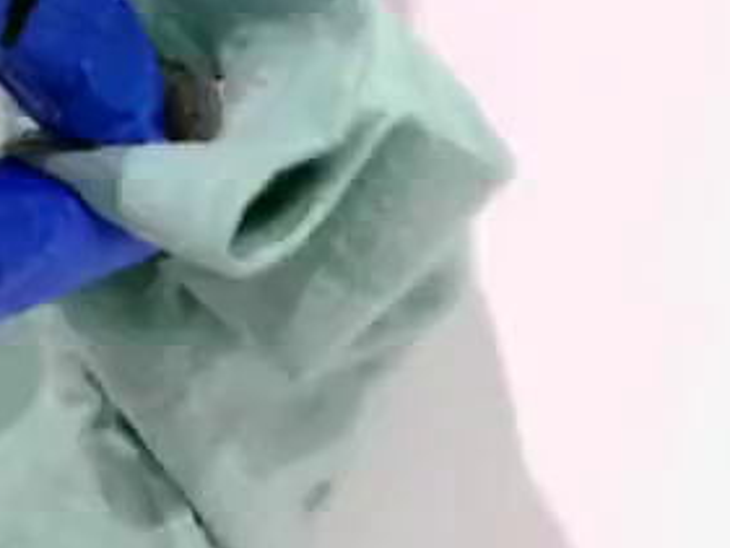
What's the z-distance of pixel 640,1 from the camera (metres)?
0.195
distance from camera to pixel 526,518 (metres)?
0.178
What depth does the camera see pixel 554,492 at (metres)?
0.177
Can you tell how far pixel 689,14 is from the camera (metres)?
0.191
